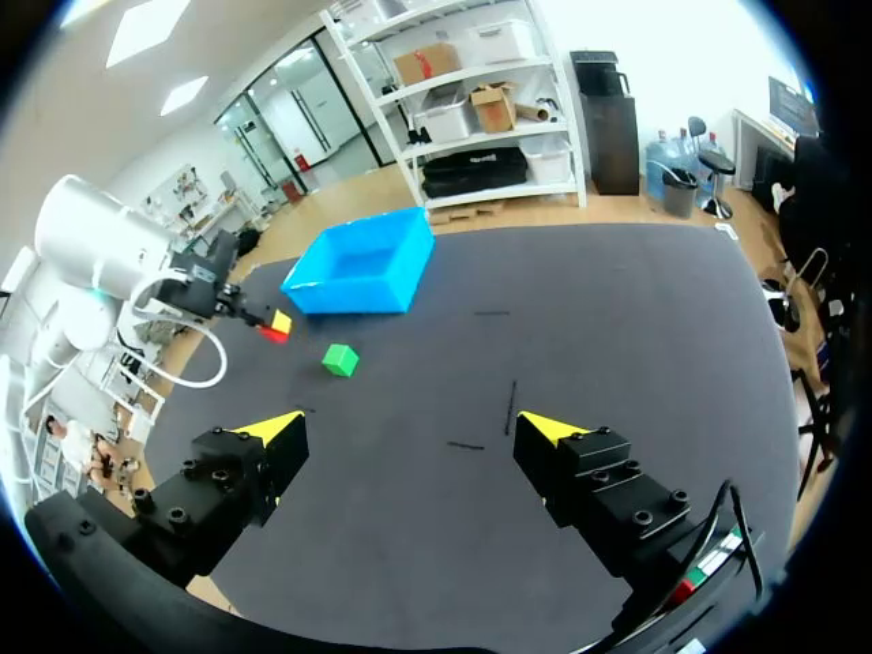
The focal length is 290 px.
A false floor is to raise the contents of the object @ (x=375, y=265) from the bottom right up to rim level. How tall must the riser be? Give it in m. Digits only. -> 0.071
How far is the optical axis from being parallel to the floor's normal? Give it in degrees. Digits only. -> 43
